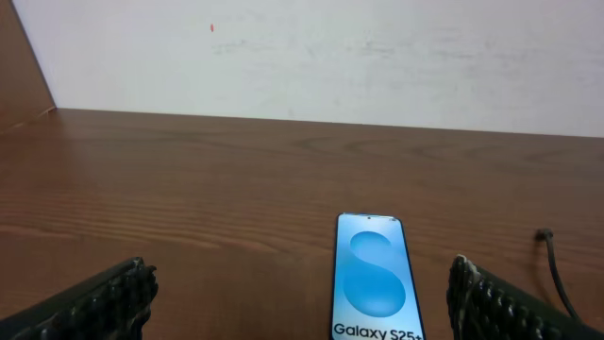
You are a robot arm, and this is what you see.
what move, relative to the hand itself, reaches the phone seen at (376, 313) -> 2.4 in right, then 5.8 in down, then 4.2 in forward
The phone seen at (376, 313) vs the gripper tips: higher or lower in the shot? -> lower
